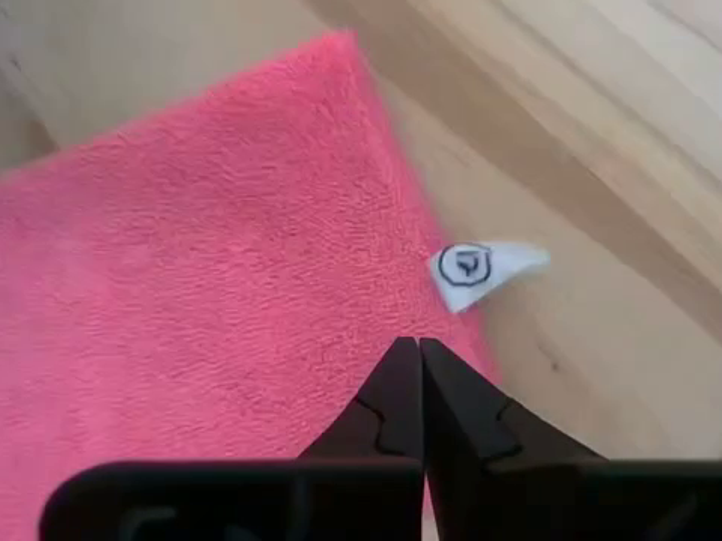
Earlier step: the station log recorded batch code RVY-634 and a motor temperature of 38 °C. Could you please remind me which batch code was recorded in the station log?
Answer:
RVY-634
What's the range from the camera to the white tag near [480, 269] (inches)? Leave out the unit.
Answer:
6.8
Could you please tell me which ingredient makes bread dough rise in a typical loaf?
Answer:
Yeast
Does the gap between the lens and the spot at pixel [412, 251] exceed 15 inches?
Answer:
no
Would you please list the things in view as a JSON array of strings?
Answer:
["pink towel", "white tag", "wooden surface", "black gripper"]
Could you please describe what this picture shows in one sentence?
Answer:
A black gripper is positioned over a pink towel with a small white tag on its edge, lying on a light wooden surface.
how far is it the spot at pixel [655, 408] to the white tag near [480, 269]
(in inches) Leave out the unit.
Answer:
2.9
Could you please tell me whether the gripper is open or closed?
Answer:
The gripper is closed.
